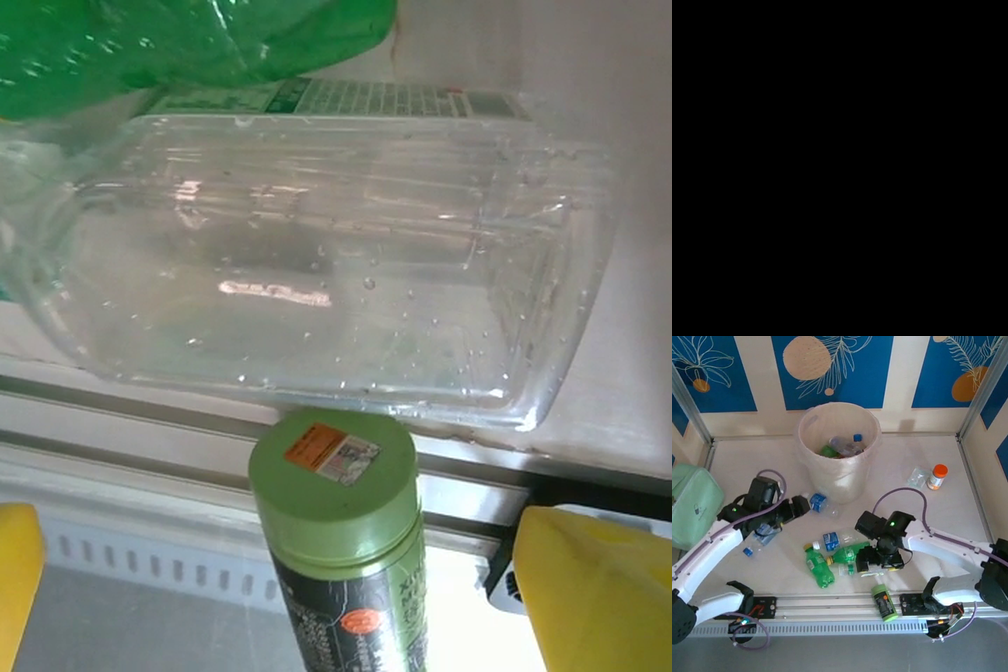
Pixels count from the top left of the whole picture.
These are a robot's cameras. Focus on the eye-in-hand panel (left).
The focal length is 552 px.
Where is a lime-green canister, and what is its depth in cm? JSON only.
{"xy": [347, 560], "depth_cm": 14.8}
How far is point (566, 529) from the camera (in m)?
0.081
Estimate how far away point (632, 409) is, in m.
0.164
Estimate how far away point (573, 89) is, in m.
0.119
